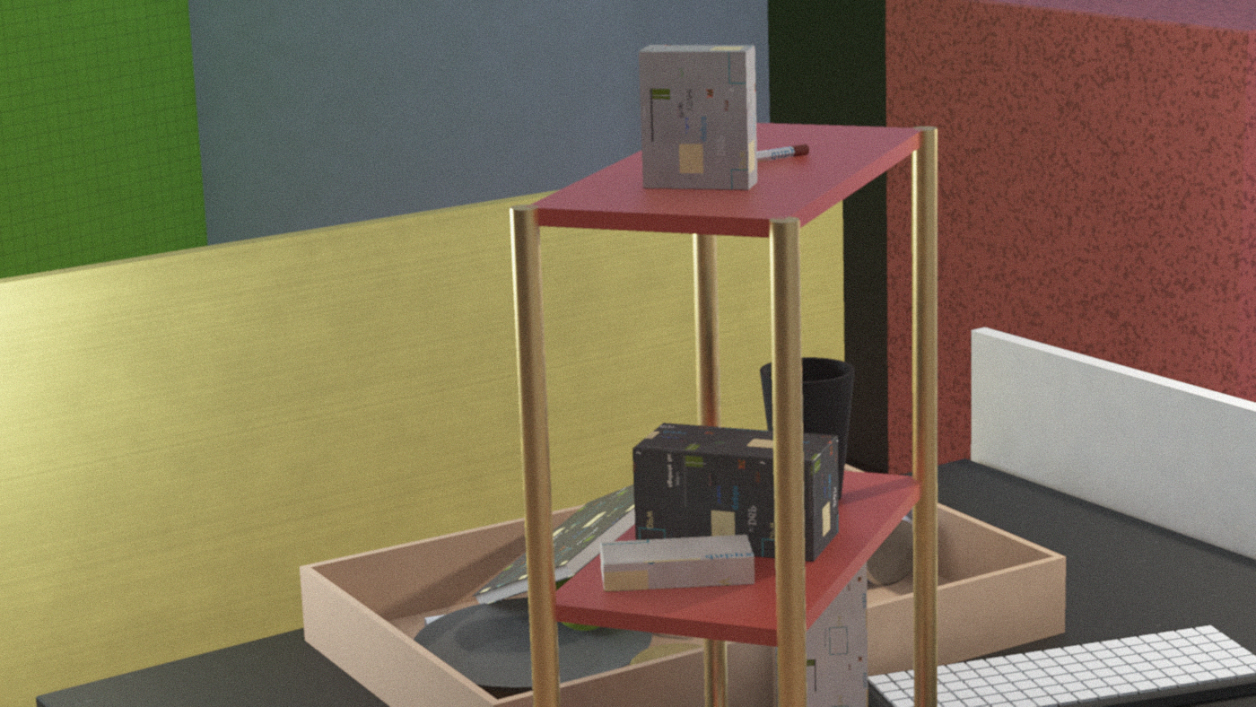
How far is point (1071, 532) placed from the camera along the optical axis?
2.53 meters

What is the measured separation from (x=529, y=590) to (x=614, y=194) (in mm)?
268

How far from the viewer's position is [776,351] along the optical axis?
1.48 meters

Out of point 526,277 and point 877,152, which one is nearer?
point 526,277

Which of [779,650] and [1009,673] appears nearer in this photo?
[779,650]

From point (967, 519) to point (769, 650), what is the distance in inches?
13.86

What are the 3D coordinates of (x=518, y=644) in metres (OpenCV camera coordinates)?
(-0.102, 0.273, 2.260)

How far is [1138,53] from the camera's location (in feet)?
11.17

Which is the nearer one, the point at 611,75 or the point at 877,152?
the point at 877,152

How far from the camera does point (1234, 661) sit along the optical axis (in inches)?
84.16

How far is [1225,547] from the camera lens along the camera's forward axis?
2.49 meters

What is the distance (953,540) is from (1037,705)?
33.8 centimetres

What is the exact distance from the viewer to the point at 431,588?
235.8 centimetres

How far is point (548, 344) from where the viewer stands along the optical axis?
8.928 ft

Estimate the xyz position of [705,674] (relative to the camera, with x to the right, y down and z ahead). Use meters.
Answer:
(0.062, 0.258, 1.937)

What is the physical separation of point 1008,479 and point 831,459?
3.497 ft

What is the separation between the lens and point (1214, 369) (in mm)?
3389
